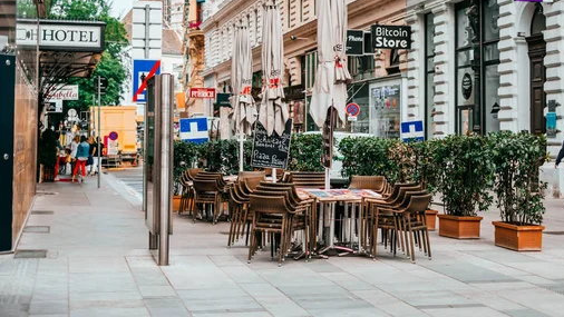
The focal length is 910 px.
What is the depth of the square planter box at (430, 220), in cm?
1678.1
